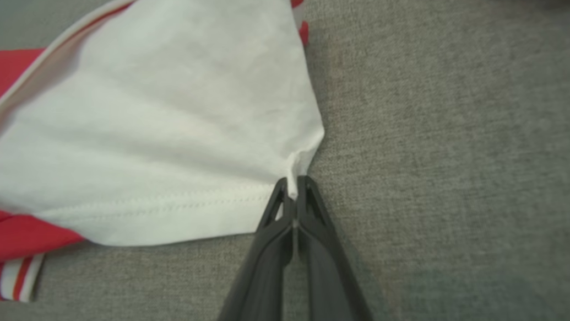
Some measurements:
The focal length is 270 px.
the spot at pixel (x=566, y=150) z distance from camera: 0.075m
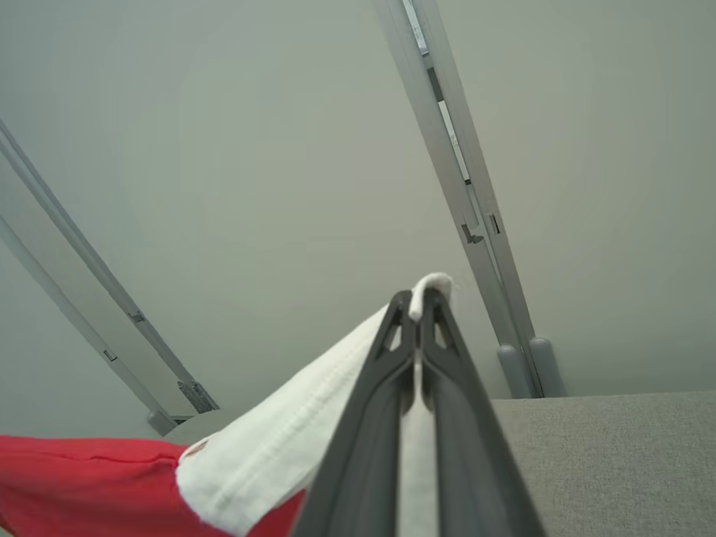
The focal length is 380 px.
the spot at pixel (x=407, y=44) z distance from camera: 0.394m
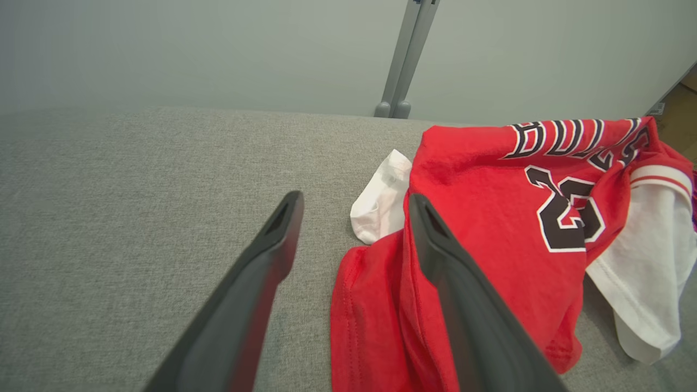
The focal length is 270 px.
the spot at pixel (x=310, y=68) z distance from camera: 0.531m
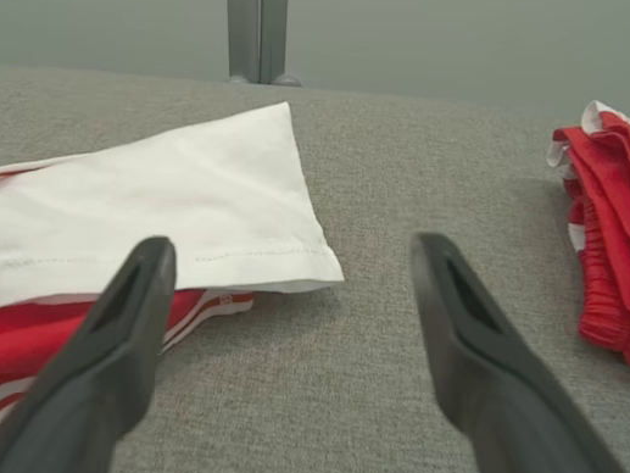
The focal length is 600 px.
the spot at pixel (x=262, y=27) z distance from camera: 0.678m
